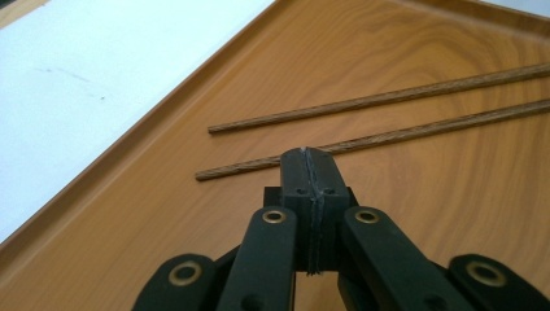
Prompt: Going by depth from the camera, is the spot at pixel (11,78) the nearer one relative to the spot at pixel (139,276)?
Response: no

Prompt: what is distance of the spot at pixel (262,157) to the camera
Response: I'd say 16.7 centimetres.

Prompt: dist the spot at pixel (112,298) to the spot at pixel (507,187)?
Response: Roughly 20.5 centimetres.

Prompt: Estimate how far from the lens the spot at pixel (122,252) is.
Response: Somewhere near 14.7 centimetres.

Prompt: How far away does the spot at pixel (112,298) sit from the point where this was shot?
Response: 13.6 centimetres from the camera.

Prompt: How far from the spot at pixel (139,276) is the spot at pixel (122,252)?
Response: About 1.7 centimetres, straight-line.

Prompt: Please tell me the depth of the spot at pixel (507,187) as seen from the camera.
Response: Somewhere near 14.2 centimetres.

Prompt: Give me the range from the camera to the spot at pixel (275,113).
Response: Looks like 18.2 centimetres.

